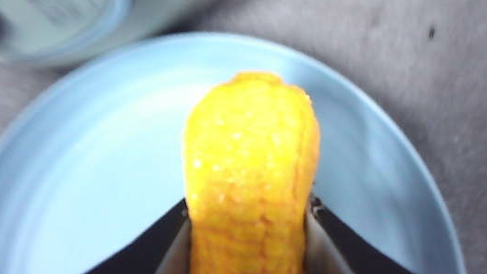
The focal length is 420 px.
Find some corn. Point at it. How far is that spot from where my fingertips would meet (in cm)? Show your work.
Where the fingertips would meet: at (248, 206), depth ~ 13.4 cm
Corn: at (253, 133), depth ~ 10.7 cm
Forward = object depth - fingertip depth = 10.7 - 13.4 = -2.7 cm
Right of the fingertips ~ 0.1 cm
Down from the fingertips ~ -2.4 cm
Total distance = sqrt(forward**2 + right**2 + down**2) = sqrt((-2.7)**2 + 0.1**2 + (-2.4)**2) = 3.6 cm
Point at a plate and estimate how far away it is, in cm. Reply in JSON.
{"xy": [81, 173], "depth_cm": 19.5}
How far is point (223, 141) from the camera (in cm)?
10.7
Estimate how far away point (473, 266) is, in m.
0.151
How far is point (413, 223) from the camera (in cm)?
14.8
